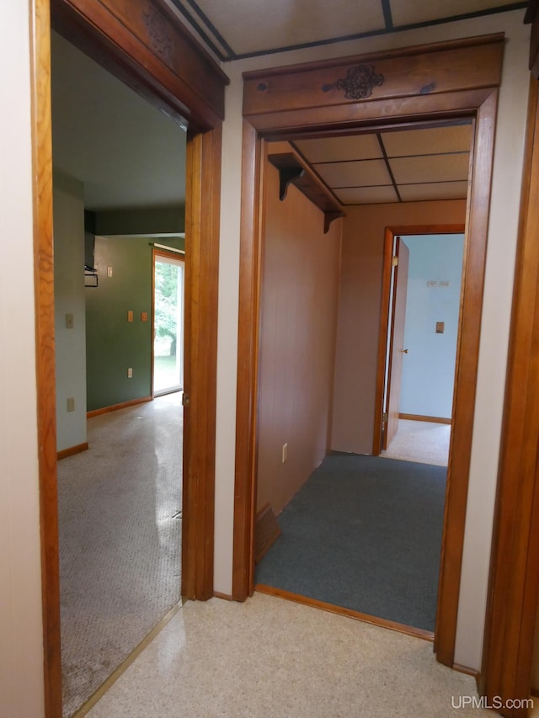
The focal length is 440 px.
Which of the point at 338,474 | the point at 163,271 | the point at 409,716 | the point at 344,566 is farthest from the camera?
the point at 163,271

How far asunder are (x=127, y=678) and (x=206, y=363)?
1138mm

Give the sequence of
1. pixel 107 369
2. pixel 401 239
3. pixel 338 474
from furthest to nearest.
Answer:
pixel 107 369
pixel 401 239
pixel 338 474

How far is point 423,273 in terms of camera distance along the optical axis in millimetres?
5512

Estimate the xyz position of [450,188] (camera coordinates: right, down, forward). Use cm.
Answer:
(136, -128, 327)

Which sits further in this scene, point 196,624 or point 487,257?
point 196,624

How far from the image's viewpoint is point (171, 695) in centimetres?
142

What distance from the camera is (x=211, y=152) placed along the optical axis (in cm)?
171

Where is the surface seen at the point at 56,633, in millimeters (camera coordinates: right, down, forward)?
(-574, 738, 1172)

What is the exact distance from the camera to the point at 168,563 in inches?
86.5

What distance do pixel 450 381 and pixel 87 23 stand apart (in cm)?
532

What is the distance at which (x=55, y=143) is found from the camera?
2.89m

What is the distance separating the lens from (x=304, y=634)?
5.66 ft

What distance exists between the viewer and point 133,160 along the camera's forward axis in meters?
3.19

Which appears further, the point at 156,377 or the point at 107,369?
the point at 156,377

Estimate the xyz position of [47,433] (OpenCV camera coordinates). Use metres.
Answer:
(-0.56, 0.19, 1.09)

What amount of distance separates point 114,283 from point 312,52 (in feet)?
13.9

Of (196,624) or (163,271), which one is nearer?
(196,624)

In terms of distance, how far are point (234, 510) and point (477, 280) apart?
4.31 ft

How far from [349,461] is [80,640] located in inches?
103

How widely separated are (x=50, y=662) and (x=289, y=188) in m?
2.52

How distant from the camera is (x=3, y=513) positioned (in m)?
1.01

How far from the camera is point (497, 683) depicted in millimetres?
1407
